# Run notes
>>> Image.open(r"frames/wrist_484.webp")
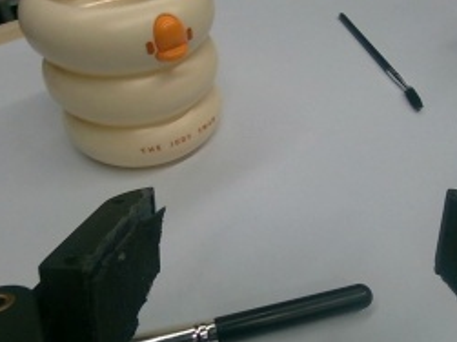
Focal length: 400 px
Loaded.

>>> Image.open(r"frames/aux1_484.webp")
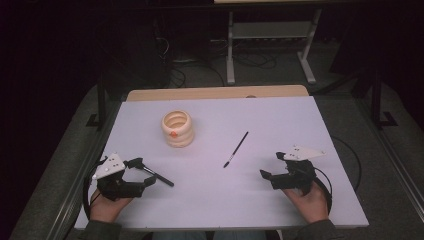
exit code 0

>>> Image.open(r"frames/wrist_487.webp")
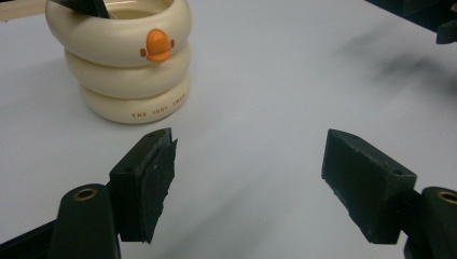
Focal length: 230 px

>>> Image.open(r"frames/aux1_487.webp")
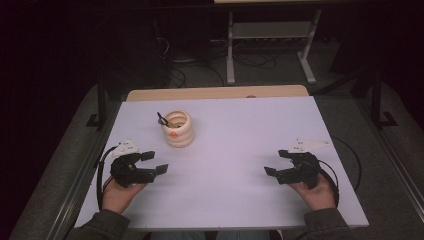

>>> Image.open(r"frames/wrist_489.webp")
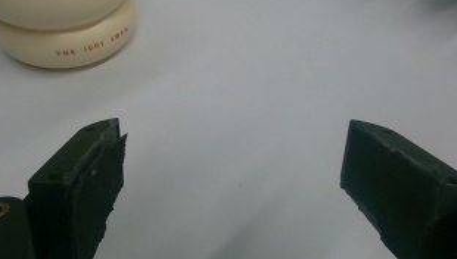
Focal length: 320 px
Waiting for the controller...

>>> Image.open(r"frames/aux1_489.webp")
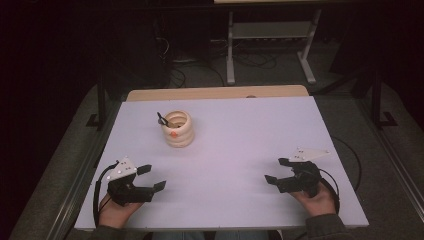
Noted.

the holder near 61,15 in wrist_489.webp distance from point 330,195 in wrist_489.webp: 19 centimetres.
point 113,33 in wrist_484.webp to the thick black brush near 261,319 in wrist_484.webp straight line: 15 centimetres.
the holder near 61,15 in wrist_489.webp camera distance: 18 centimetres.
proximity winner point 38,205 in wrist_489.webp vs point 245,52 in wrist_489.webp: Point 38,205 in wrist_489.webp.
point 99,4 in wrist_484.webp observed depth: 26 centimetres.
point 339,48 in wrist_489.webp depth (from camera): 28 centimetres.
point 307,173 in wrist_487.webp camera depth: 22 centimetres.
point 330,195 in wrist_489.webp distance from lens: 19 centimetres.
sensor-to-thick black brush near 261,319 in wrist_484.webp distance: 17 centimetres.
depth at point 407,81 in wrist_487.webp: 35 centimetres.
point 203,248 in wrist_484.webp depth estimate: 21 centimetres.
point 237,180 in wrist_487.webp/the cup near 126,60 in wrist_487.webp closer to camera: The cup near 126,60 in wrist_487.webp.
